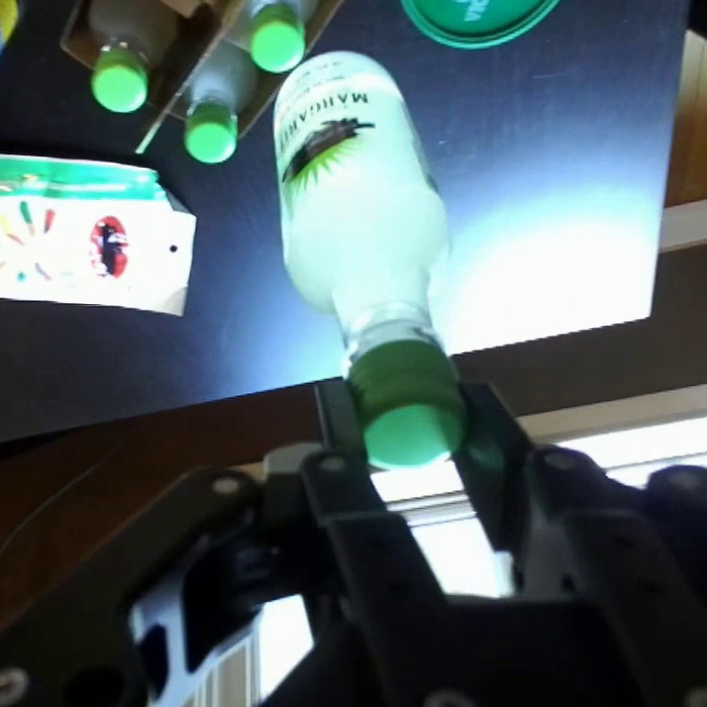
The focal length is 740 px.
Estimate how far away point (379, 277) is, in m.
0.190
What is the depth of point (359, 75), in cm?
24.4
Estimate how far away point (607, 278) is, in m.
0.673
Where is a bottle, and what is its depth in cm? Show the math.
Position in the image: (366, 230)
Endpoints: (286, 267), (448, 252)
Apparent size = √((448 − 286)² + (267 − 252)²) = 163 px
True size ≈ 4.5 cm
Depth = focal length × true size / apparent size = 740 × 4.5 / 163 = 20.4 cm
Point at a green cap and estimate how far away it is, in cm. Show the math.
Position in the image: (402, 377)
Endpoints: (392, 342), (425, 464)
Apparent size = √((425 − 392)² + (464 − 342)²) = 126 px
True size ≈ 2.8 cm
Depth = focal length × true size / apparent size = 740 × 2.8 / 126 = 16.4 cm
